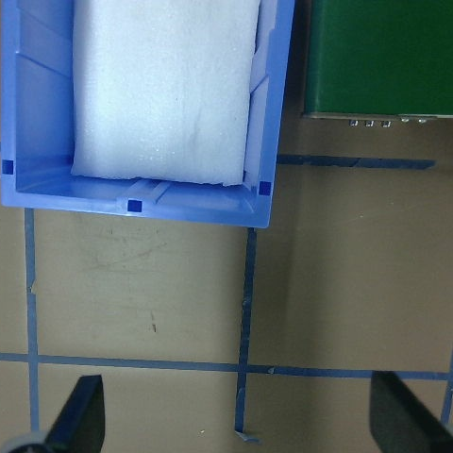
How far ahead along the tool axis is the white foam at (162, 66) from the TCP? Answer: 0.264 m
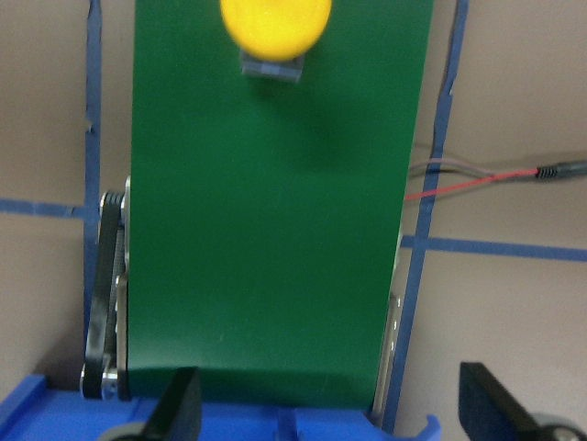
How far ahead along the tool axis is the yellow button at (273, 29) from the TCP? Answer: 0.022 m
